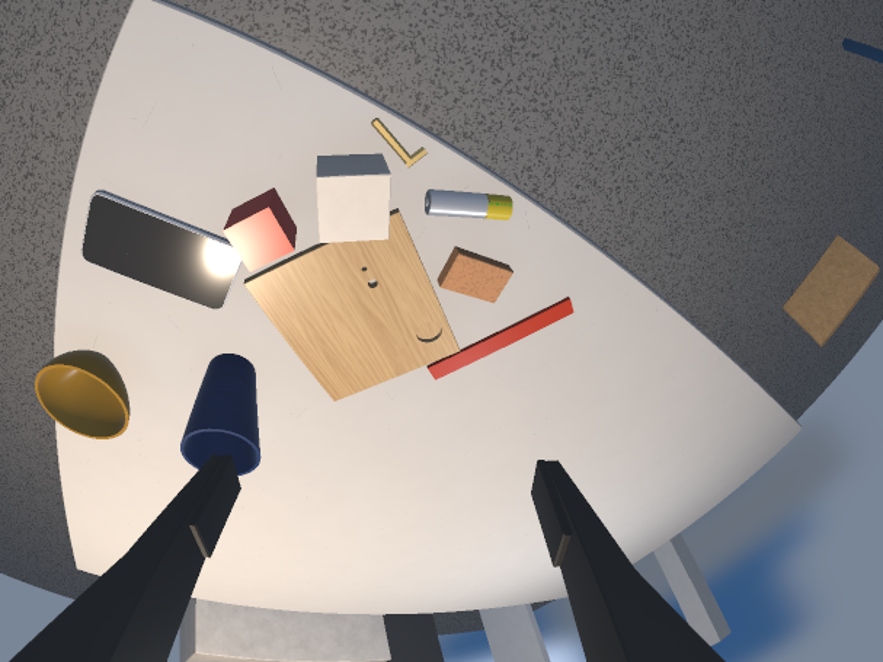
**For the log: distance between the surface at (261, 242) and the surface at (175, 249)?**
9 centimetres

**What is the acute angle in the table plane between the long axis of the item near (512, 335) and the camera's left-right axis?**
23 degrees

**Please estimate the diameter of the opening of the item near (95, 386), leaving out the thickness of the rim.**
10 centimetres

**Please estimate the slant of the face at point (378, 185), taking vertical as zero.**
90 degrees

